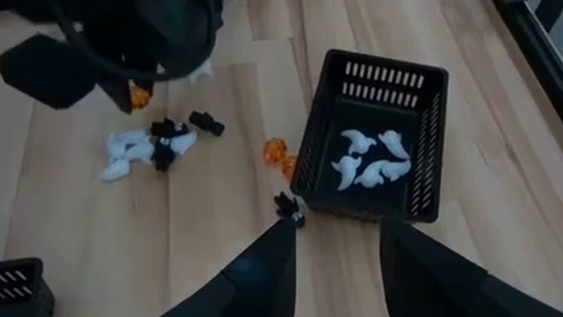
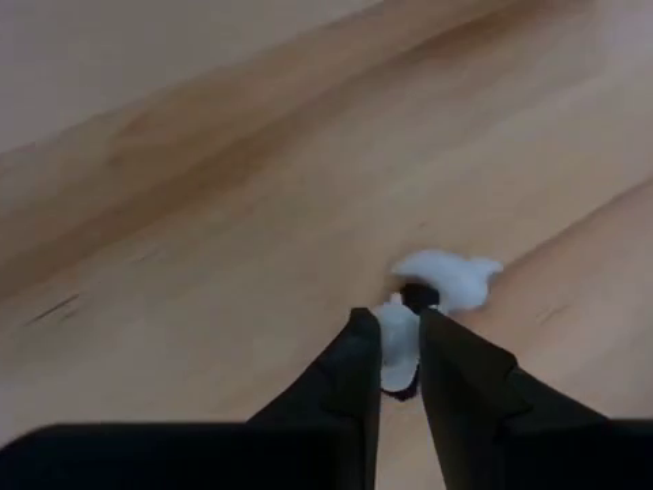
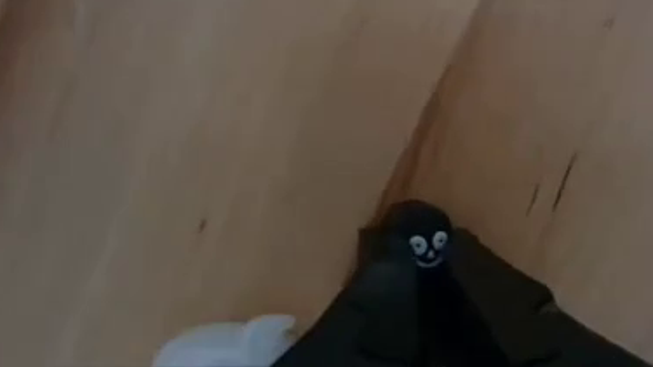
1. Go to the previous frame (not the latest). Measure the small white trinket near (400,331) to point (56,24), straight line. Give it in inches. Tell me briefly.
Estimated: 4.2 in.
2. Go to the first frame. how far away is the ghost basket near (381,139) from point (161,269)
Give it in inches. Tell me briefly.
Somewhere around 8.8 in.
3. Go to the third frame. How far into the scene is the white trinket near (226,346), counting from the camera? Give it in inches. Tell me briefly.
Roughly 4.2 in.
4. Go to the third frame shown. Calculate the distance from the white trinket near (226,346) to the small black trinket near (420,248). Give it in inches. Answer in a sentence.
It's about 1.6 in.
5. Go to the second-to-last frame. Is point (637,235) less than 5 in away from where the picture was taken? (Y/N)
N
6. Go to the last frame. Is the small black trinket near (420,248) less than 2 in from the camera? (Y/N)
N
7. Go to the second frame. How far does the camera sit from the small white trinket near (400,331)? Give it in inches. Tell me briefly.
Close to 4.7 in.
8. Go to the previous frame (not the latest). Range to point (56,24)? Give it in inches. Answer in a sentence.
That's 3.8 in.
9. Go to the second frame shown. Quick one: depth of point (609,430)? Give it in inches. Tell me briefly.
Depth: 1.4 in.
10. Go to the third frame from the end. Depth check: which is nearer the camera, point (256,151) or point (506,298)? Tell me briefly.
Point (506,298), it seems.
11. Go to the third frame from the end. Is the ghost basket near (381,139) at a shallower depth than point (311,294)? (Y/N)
N
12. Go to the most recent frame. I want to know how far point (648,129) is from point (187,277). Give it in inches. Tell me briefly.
Just about 3.5 in.
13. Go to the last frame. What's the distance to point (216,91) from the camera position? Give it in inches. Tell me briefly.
4.0 in.
